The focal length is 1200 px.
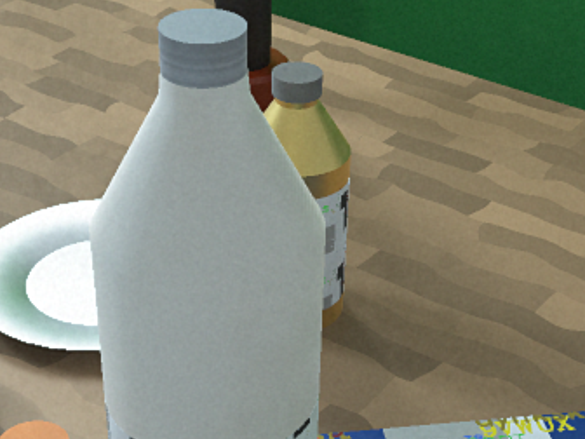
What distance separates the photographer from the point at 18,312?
77.0cm

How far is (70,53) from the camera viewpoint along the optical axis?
1136 millimetres

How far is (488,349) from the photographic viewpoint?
2.507 feet

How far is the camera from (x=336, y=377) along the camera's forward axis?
0.737m

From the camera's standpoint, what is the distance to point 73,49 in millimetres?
1143
